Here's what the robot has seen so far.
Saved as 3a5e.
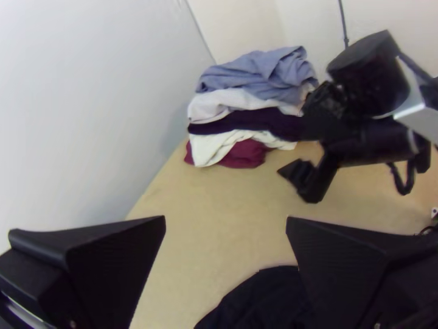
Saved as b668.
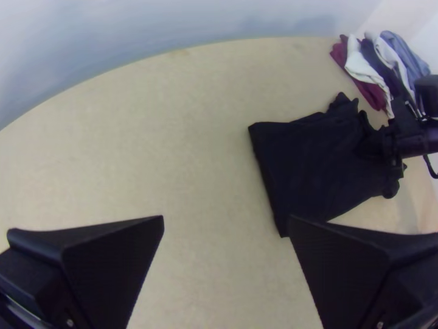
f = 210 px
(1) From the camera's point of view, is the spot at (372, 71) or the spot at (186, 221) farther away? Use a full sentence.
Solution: Ranking the spot at (186, 221) and the spot at (372, 71) by depth, the farther comes out as the spot at (372, 71).
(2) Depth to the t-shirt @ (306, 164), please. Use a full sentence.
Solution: The camera is separated from the t-shirt @ (306, 164) by 32.4cm.
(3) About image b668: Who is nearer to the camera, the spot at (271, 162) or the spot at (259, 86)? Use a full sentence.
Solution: Checking the spot at (271, 162) against the spot at (259, 86), the one with less depth is the spot at (271, 162).
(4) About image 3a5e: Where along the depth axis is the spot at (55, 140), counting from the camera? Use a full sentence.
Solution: The distance between the lens and the spot at (55, 140) is 42.5cm.
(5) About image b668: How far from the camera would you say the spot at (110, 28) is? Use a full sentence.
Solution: The camera's distance to the spot at (110, 28) comes out to 35.0cm.
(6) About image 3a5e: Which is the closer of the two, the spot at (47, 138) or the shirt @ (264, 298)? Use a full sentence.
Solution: Looking at the spot at (47, 138) and the shirt @ (264, 298), the camera sits closer to the shirt @ (264, 298).
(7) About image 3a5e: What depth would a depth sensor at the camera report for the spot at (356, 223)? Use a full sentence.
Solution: The spot at (356, 223) has a depth from the camera of 28.8cm.
